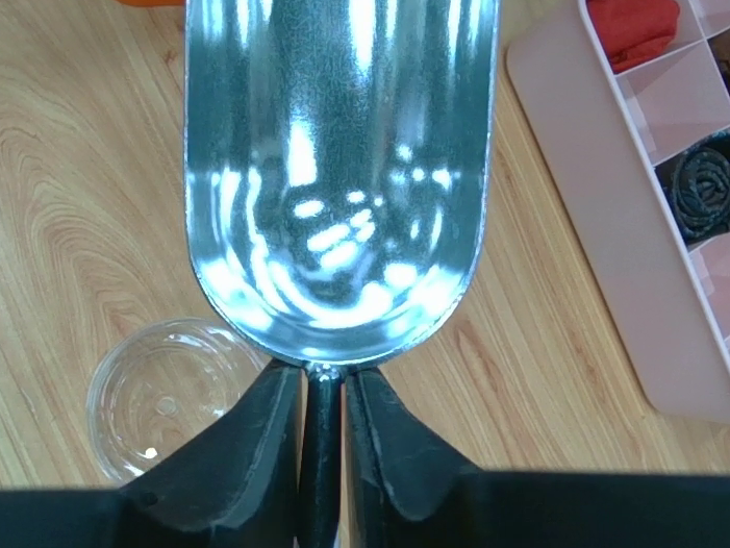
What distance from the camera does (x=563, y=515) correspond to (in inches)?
1.30

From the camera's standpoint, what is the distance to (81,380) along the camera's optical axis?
323 millimetres

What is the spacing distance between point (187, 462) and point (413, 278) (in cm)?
5.9

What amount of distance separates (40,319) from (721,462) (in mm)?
484

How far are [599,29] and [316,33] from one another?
0.362 metres

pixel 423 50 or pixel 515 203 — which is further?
pixel 515 203

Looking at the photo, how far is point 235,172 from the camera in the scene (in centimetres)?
12.4

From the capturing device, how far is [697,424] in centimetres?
50.9

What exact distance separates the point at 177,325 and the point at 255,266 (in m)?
0.234

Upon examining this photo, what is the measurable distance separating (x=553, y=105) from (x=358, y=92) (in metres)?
0.353

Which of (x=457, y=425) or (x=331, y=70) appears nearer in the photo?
(x=331, y=70)

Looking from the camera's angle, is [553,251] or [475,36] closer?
[475,36]

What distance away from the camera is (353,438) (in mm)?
99

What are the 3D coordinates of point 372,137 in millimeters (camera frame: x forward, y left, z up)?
(125, -1, 25)

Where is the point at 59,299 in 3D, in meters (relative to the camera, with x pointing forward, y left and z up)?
(0.324, 0.152, -0.013)

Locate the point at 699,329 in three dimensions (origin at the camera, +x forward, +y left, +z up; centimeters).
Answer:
(41.6, -20.1, -3.4)

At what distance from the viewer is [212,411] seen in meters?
0.350

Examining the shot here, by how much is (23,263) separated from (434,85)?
0.871ft

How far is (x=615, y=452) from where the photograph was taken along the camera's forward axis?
0.470 metres

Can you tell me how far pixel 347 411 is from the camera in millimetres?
124

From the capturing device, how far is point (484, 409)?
427 mm

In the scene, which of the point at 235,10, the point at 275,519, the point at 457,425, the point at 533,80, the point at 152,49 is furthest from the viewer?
the point at 533,80

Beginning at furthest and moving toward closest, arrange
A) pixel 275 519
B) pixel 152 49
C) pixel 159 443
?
pixel 152 49 → pixel 159 443 → pixel 275 519
